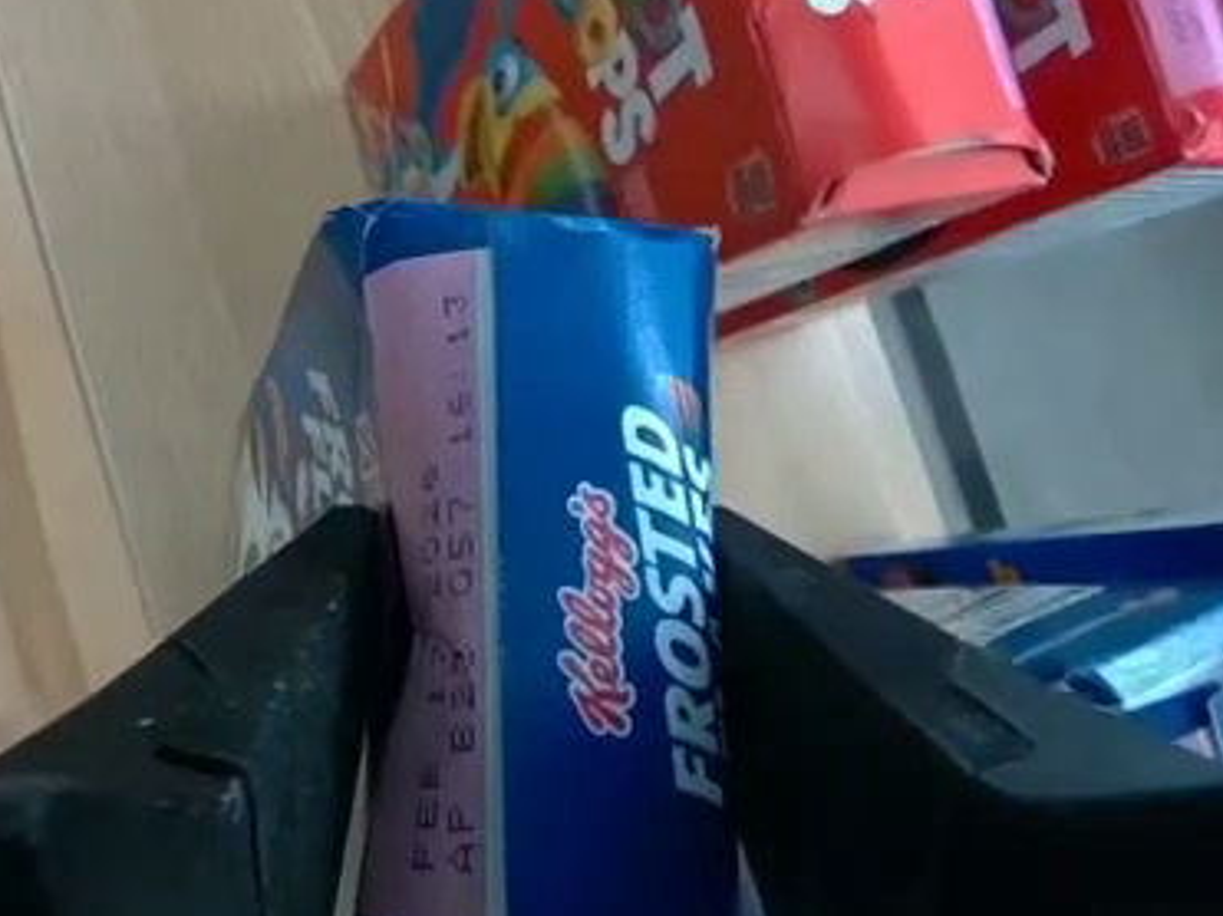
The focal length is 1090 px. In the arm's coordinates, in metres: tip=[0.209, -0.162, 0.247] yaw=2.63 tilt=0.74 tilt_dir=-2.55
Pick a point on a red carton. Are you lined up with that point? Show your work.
Red carton: at (690, 41)
Spot straight below the gripper: (557, 569)
Gap right in the picture ≈ 0.019 m
Gap up in the picture ≈ 0.066 m
Picture right, in the arm's axes = (cos(yaw), sin(yaw)) = (cos(2.63), sin(2.63)) = (-0.872, 0.490)
Picture up, in the arm's axes = (-sin(yaw), cos(yaw)) = (-0.490, -0.872)
Move = gap right × picture right + gap up × picture up = 0.019 × (-0.872, 0.490) + 0.066 × (-0.490, -0.872) = (-0.049, -0.048) m
Goal = tip + move = (0.209, -0.162) + (-0.049, -0.048) = (0.160, -0.210) m
Distance to move = √((-0.049)² + (-0.048)²) = 0.069 m
Lined up (within 0.02 m)? 0.069 ≥ 0.02, so no
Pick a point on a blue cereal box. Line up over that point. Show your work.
Blue cereal box: at (482, 377)
Spot straight below the gripper: (557, 569)
Gap right in the picture ≈ -0.017 m
Gap up in the picture ≈ 0.014 m
Picture right, in the arm's axes = (cos(yaw), sin(yaw)) = (cos(2.63), sin(2.63)) = (-0.872, 0.490)
Picture up, in the arm's axes = (-sin(yaw), cos(yaw)) = (-0.490, -0.872)
Move = gap right × picture right + gap up × picture up = -0.017 × (-0.872, 0.490) + 0.014 × (-0.490, -0.872) = (0.008, -0.021) m
Goal = tip + move = (0.209, -0.162) + (0.008, -0.021) = (0.217, -0.183) m
Distance to move = √(0.008² + (-0.021)²) = 0.022 m
Already lined up (within 0.02 m)? 0.022 ≥ 0.02, so no
